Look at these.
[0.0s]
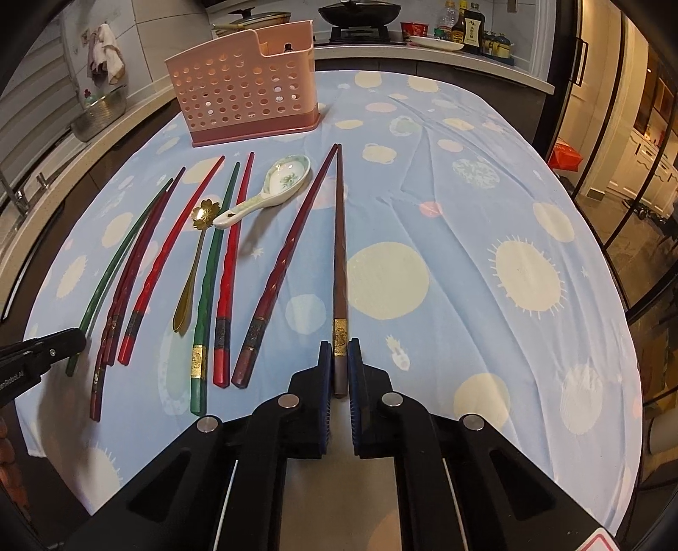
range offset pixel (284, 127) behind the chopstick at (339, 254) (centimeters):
11.3
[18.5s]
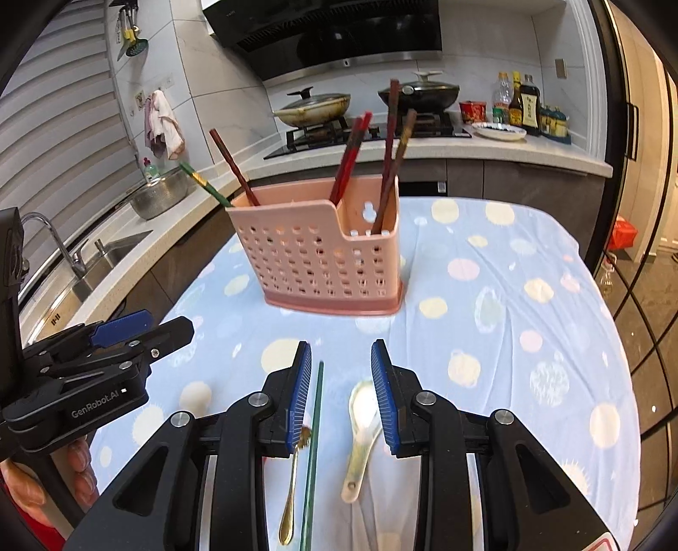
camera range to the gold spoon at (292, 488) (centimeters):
17.4
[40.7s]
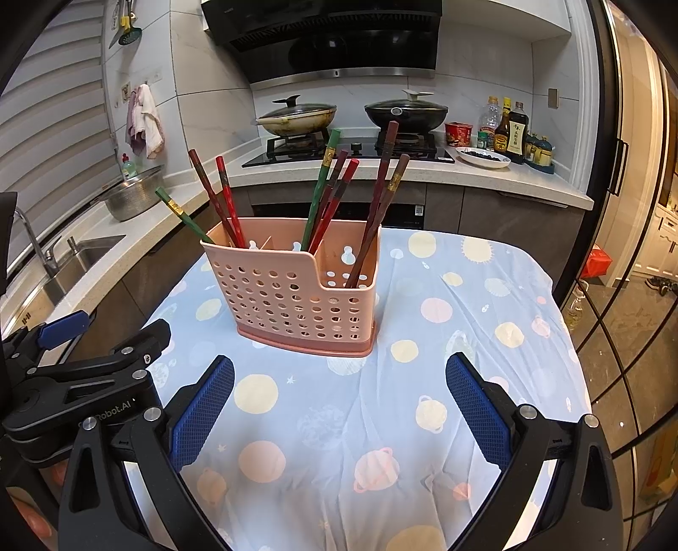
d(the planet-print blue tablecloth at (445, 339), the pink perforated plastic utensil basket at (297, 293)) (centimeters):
19.6
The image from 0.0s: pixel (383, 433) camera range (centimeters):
6.2
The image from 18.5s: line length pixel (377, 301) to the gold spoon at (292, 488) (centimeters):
21.6
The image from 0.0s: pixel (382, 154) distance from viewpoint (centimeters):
23.6
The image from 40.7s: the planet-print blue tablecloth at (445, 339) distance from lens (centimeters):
31.4
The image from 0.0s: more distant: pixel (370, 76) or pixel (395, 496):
pixel (370, 76)
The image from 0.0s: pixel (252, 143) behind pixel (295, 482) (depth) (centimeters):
17.8
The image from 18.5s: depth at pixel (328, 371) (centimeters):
26.1
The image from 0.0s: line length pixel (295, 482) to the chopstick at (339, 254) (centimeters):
13.2
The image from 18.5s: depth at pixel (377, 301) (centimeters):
29.8
